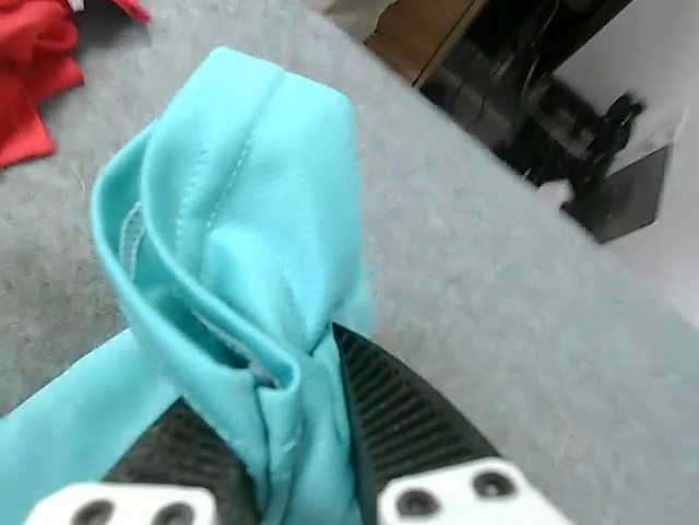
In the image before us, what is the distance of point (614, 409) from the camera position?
1.407 feet

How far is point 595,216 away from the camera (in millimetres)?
1117

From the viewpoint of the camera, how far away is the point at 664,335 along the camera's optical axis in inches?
18.51

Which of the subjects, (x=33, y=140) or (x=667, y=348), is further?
(x=667, y=348)

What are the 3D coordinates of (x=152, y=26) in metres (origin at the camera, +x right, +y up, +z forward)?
(-0.150, 0.179, 0.391)

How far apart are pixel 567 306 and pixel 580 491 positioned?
0.150 metres

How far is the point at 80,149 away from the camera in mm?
346

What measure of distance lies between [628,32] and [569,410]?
1012 millimetres

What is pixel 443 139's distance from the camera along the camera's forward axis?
1.482 feet

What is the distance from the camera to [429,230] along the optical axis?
419 millimetres

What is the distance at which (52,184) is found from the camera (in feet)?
1.096

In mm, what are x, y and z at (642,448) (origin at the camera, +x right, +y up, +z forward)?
(257, -166, 426)

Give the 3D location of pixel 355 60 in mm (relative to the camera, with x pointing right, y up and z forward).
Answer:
(11, 174, 444)

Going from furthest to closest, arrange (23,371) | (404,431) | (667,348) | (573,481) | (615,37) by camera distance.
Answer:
(615,37), (667,348), (573,481), (23,371), (404,431)

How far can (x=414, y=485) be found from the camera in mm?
76

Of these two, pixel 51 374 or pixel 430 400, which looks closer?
pixel 430 400

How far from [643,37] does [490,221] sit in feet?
3.038

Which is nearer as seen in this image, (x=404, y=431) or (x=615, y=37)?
(x=404, y=431)

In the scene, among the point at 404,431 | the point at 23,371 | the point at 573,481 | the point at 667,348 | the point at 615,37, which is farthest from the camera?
the point at 615,37

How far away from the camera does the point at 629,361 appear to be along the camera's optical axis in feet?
1.469

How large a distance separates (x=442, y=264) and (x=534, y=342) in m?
0.104

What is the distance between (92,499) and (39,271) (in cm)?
29.1

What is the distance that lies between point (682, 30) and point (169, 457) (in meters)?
1.263
